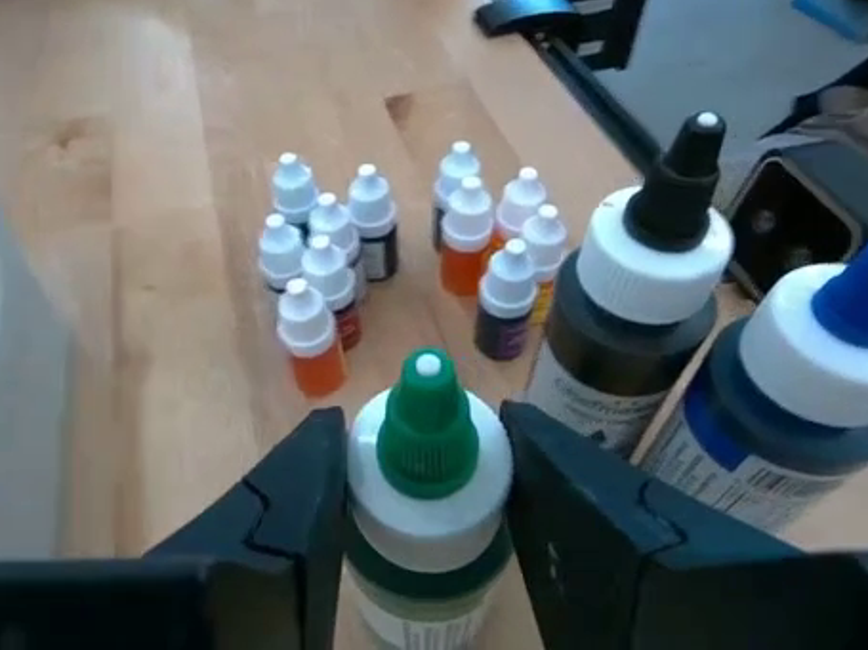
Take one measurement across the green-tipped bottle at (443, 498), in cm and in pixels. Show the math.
Real size ≈ 2.2 cm
Endpoints: (351, 498), (504, 498)
Size in pixels = 504 - 351 = 153 px
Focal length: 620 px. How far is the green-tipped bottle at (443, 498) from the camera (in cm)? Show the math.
Depth = focal length * real size / size in pixels = 620 * 2.2 / 153 = 8.9 cm
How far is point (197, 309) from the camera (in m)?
0.24
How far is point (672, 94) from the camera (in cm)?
154.4
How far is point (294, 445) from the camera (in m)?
0.09
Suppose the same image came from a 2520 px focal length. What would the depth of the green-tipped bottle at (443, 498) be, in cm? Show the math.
Depth = focal length * real size / size in pixels = 2520 * 2.2 / 153 = 36.2 cm
